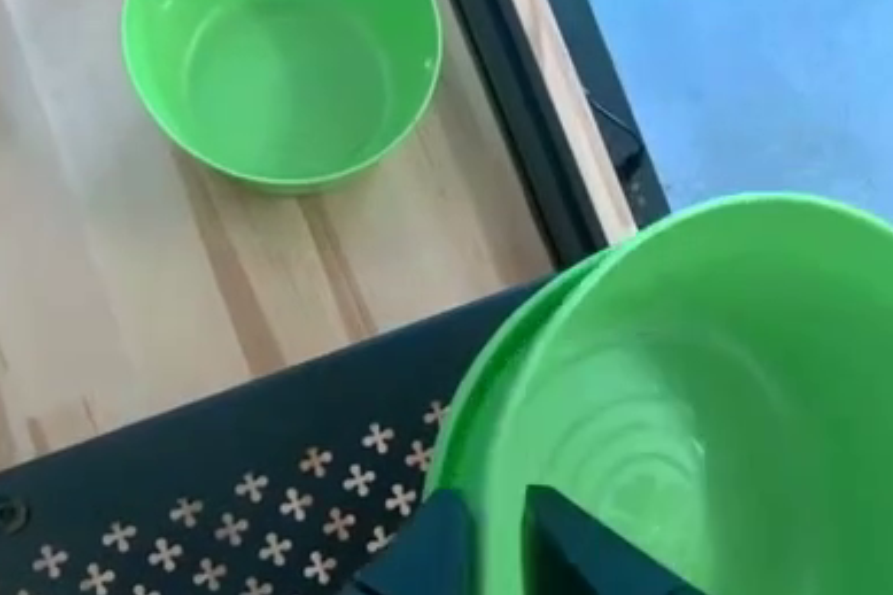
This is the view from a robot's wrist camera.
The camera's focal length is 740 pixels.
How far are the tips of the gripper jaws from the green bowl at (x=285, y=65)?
28.1 cm.
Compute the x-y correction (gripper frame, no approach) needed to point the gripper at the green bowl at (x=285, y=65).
Left: 7.5 cm and up: 7.6 cm.
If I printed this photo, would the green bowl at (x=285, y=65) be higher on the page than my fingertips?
Yes.
